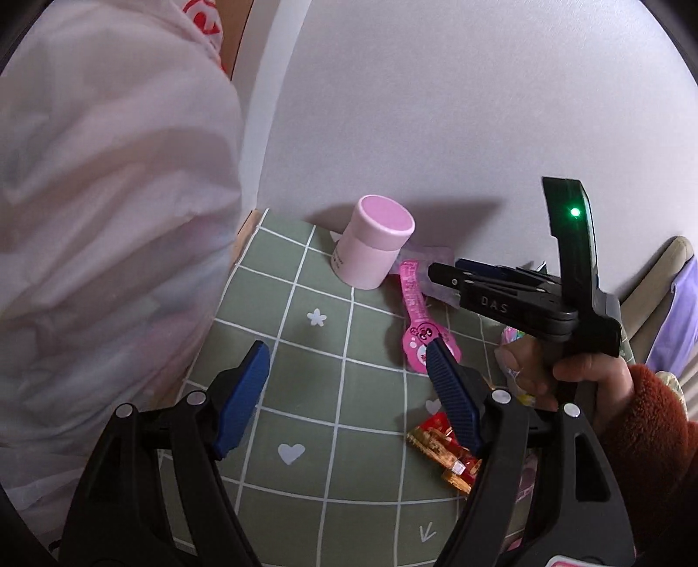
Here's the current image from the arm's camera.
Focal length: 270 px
**What's the distance to point (169, 466) from the camera position? Tell me briefly.**
Depth: 106 mm.

**Camera distance of point (414, 247)? Answer in a sentence.**
I'd say 282 mm.

**Tell me: point (394, 492) or point (408, 192), which is nearer the camera? Tell me briefly.**
Point (394, 492), it seems.

**Quick one: depth of point (273, 247)? Tell me briefly.**
Maybe 247 mm.

**How much is the distance from point (273, 247) to point (414, 247)? Tell me briefly.**
Estimated: 147 mm.

**Can you tell if point (506, 148) is closer to the camera than point (478, 242)? (Y/N)**
Y.

**dist point (408, 192) to point (169, 466)? Answer in a sentence.**
It comes to 299 mm.

